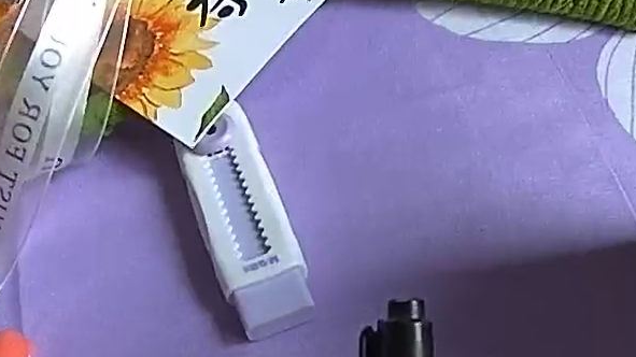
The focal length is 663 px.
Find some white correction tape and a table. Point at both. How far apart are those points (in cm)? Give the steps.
White correction tape: pixel (241, 231), depth: about 17.9 cm
Table: pixel (510, 177), depth: about 20.8 cm
Difference in the image plane: about 8.1 cm
Depth difference = 20.8 - 17.9 = 2.9 cm
Distance = sqrt(difference in the image plane^2 + depth difference^2) = sqrt(8.1^2 + 2.9^2) = 8.6 cm
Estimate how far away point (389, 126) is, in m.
0.215
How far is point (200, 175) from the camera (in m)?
0.186
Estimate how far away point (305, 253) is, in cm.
19.3
